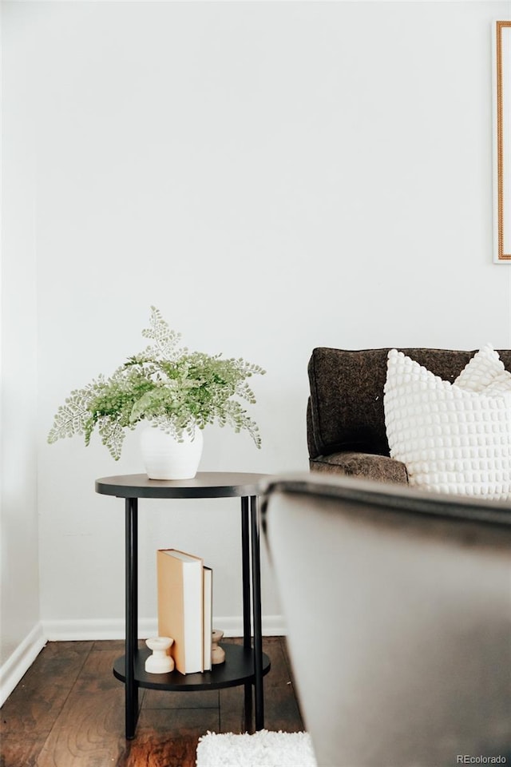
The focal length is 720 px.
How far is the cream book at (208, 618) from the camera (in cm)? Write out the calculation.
Edges: (207, 567), (207, 670)
Real size ≈ 24.4 cm
Apparent size = 670 - 567 = 103 px
Depth = focal length · real size / apparent size = 720 · 24.4 / 103 = 170.6 cm
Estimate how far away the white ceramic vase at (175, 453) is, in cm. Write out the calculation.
Edges: (140, 449), (203, 449)
Real size ≈ 15.2 cm
Apparent size = 203 - 140 = 63 px
Depth = focal length · real size / apparent size = 720 · 15.2 / 63 = 173.7 cm
